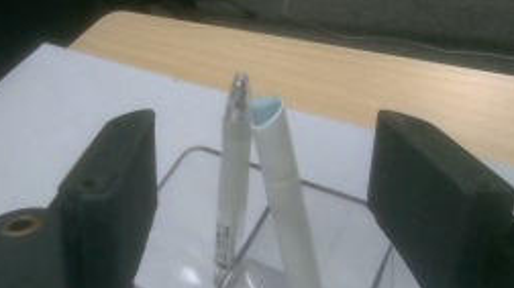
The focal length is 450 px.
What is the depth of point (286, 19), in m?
1.593
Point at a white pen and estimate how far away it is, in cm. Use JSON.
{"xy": [237, 121], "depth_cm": 15.4}
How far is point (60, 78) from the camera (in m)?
0.436
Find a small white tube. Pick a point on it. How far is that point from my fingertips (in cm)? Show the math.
Where the fingertips would meet: at (258, 138), depth: about 11.2 cm
Small white tube: at (270, 129), depth: about 14.7 cm
Ahead = object depth - fingertip depth = 14.7 - 11.2 = 3.5 cm
Right of the fingertips: about 0.7 cm
Down from the fingertips: about -0.1 cm
Straight-line distance = sqrt(ahead^2 + right^2 + down^2) = sqrt(3.5^2 + 0.7^2 + (-0.1)^2) = 3.6 cm
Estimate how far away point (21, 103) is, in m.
0.425
